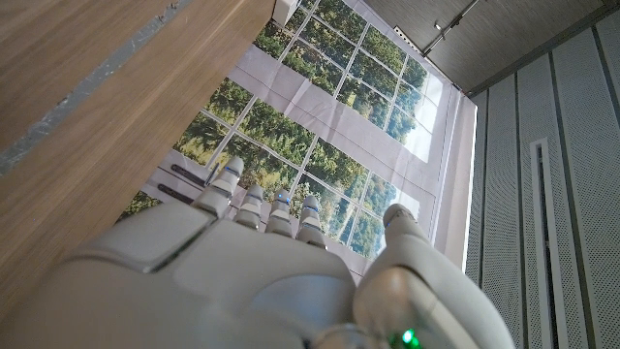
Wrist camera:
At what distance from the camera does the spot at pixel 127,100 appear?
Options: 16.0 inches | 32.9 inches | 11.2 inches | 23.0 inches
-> 11.2 inches
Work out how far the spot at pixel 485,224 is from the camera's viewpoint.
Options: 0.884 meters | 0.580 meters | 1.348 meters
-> 1.348 meters
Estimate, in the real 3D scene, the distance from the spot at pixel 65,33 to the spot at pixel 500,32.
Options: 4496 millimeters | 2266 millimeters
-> 2266 millimeters
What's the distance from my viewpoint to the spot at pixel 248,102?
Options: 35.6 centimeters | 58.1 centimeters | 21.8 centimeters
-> 58.1 centimeters
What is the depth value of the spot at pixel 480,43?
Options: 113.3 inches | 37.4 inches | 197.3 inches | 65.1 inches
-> 65.1 inches
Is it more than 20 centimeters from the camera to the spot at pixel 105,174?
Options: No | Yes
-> Yes
